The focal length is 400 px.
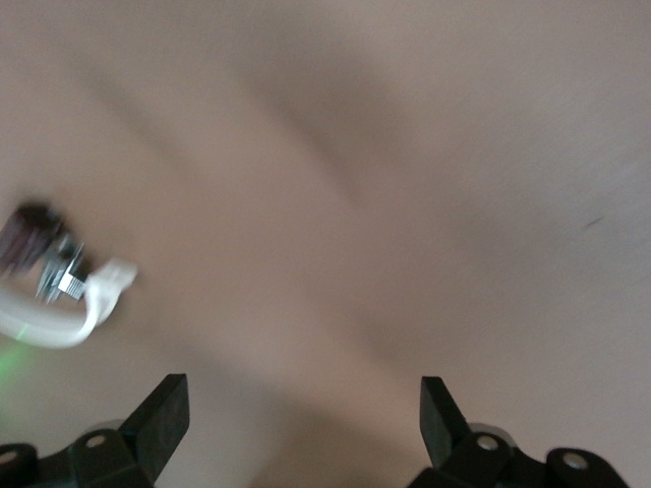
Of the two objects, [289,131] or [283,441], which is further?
[283,441]

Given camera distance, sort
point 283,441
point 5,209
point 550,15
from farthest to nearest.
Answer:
point 283,441 → point 5,209 → point 550,15

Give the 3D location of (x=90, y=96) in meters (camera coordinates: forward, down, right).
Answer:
(0.231, -0.090, -0.141)

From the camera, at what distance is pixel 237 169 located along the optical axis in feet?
0.776

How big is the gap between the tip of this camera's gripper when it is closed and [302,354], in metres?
0.150

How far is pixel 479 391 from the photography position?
29.2 centimetres

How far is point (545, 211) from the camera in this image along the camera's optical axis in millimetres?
210

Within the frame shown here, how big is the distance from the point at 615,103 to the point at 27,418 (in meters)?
0.657

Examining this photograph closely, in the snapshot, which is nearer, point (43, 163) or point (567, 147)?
point (567, 147)

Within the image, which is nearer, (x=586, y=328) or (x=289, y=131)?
(x=289, y=131)

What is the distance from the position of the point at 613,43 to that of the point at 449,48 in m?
0.067

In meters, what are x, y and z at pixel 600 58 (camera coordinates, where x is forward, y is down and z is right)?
(0.169, -0.082, 0.117)

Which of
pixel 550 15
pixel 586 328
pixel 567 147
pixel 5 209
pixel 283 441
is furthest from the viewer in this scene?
pixel 283 441

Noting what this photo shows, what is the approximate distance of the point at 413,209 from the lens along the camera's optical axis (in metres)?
0.226

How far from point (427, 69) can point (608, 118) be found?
3.39 inches

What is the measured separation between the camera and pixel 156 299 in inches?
12.40

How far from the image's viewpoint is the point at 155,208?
0.266 meters

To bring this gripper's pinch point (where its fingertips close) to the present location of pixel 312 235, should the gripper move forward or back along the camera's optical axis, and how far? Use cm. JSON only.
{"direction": "forward", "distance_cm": 8.6}

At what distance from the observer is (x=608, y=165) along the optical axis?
0.191 meters

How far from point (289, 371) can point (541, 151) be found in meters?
0.244

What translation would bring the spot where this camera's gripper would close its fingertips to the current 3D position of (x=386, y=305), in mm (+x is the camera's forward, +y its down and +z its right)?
(103, -23, 49)

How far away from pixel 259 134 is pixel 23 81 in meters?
0.151

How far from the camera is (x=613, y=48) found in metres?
0.166

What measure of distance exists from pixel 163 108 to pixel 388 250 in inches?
6.15

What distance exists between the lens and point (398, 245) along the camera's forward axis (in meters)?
0.240

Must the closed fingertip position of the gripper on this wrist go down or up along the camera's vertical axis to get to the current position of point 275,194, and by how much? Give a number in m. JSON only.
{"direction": "up", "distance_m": 0.095}

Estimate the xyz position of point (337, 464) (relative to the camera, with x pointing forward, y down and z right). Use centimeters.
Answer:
(38.8, 21.4, 0.8)
